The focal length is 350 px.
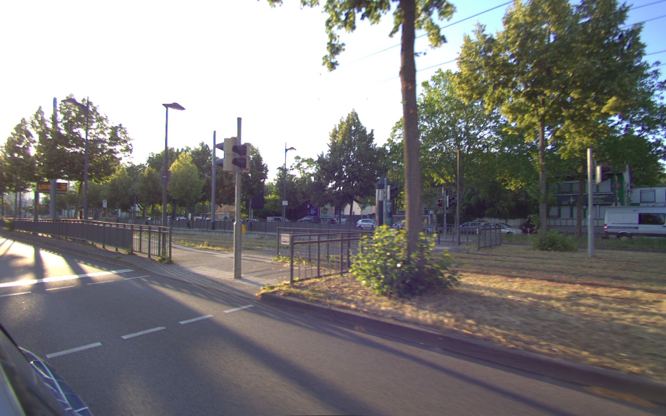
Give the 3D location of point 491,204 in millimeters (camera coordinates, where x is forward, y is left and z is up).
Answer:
(42807, -20272, 297)

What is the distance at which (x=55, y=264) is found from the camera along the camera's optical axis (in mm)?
10605

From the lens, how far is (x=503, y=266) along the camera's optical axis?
909cm

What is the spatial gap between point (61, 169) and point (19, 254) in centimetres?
560

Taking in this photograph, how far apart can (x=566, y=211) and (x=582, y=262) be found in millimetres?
38605

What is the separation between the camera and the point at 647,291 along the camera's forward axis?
5.89m

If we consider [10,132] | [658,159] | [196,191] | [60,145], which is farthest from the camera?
[196,191]

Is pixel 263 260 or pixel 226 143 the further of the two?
pixel 263 260

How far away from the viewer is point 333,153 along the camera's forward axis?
113 feet

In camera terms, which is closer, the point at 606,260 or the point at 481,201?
the point at 606,260

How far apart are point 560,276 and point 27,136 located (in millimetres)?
31100

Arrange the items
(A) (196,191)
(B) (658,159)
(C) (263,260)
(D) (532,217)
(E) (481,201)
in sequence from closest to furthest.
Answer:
(C) (263,260)
(D) (532,217)
(B) (658,159)
(A) (196,191)
(E) (481,201)

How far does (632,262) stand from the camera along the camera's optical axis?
10544 mm

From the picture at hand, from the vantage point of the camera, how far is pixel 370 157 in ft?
114

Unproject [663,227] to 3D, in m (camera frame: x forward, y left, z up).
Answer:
(22.54, -21.86, -1.35)

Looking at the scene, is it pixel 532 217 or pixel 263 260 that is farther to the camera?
pixel 532 217

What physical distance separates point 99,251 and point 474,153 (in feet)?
92.2

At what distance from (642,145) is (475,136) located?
10.2m

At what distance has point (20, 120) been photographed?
956 inches

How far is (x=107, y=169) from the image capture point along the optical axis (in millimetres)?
18138

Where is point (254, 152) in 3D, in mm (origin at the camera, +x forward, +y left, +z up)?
(27249, 5768, 4209)

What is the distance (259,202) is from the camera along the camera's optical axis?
149ft

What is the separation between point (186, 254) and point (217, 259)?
1890mm
